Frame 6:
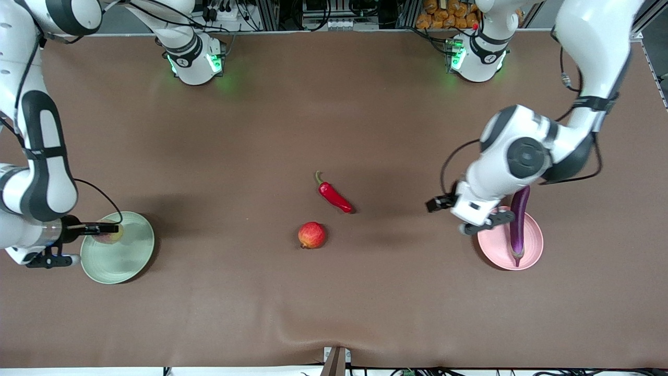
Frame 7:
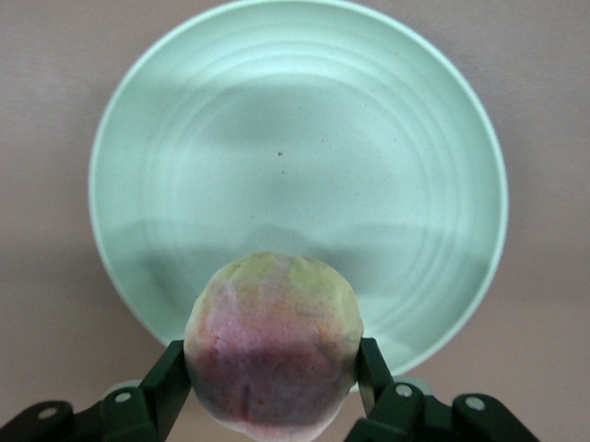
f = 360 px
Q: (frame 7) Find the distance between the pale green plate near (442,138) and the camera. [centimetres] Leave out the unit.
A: 18.3
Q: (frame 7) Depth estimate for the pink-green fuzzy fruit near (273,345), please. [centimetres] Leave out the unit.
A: 12.7
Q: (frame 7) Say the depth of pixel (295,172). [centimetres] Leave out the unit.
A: 20.3
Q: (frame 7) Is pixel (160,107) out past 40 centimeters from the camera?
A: nope
